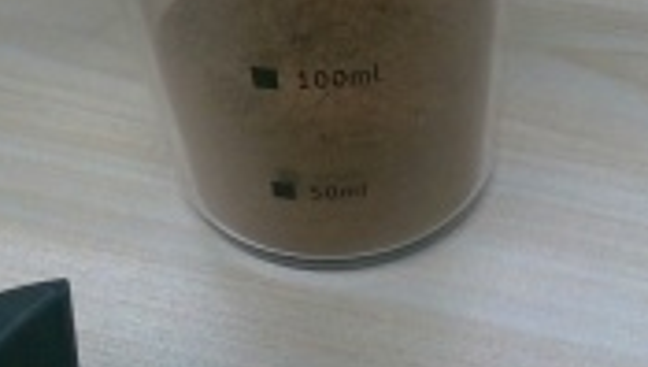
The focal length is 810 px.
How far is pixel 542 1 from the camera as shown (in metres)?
0.199

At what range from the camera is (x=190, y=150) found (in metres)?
0.142

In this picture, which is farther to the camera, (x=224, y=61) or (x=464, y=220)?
(x=464, y=220)

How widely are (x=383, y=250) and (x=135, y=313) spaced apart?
0.045 meters

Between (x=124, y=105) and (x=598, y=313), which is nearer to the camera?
(x=598, y=313)

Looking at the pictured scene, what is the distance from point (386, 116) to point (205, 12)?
0.031 m

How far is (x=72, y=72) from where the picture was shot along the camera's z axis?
19.0 centimetres

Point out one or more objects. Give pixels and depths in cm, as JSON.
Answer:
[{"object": "brown-powder jar", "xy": [338, 46], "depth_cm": 11.5}]

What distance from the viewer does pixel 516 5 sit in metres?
0.199

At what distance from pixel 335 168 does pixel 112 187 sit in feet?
0.183

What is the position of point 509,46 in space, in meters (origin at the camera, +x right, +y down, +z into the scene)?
(0.044, -0.032, 0.188)

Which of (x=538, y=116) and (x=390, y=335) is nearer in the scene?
(x=390, y=335)

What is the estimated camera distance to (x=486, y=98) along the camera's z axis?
13.9 centimetres

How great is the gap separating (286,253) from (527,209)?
4.7 cm

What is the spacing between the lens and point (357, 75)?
118 millimetres

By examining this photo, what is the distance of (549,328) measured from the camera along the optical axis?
135 mm

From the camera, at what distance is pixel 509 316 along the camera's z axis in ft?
0.450

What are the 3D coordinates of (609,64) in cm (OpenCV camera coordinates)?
(6.5, -2.7, 18.2)
